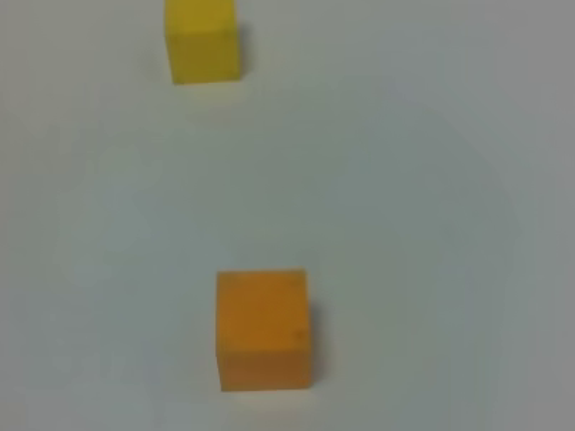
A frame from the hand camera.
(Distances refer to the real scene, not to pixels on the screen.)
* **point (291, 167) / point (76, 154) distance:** 120 millimeters.
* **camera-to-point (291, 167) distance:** 480 millimeters.
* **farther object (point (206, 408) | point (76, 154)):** Point (76, 154).
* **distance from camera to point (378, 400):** 391 millimeters.
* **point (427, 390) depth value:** 395 millimeters.
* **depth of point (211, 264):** 437 millimeters.
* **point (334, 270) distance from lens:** 436 millimeters.
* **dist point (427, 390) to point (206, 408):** 100 millimeters.
